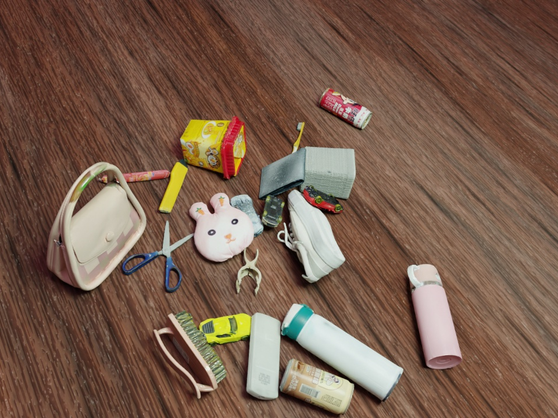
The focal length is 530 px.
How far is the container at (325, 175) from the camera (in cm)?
120.9
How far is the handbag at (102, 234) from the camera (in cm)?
94.1
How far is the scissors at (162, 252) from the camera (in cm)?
104.4
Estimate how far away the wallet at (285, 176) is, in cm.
117.9
